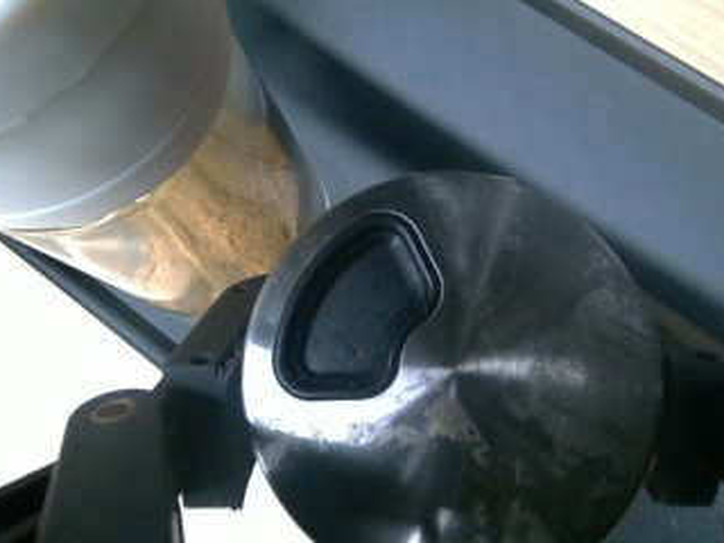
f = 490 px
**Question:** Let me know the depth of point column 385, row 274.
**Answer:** Approx. 7.4 centimetres

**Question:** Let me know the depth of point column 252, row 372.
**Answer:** Approx. 7.2 centimetres

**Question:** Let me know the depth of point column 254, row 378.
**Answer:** Approx. 7.1 centimetres

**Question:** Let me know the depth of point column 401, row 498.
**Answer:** Approx. 6.5 centimetres

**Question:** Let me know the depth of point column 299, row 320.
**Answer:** Approx. 7.3 centimetres

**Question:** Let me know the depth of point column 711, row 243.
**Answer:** Approx. 20.0 centimetres

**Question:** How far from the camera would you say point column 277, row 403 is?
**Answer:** Approx. 7.0 centimetres

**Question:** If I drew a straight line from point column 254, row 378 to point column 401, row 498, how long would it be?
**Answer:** Approx. 2.6 centimetres

